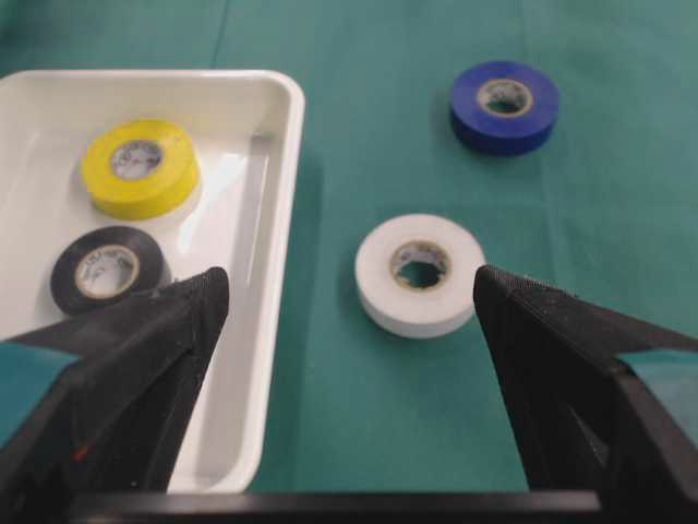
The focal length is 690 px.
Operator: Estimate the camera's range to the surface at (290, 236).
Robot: 44.6 cm
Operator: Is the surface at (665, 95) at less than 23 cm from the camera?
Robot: no
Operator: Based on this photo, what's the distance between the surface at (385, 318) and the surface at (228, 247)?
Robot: 11.6 cm
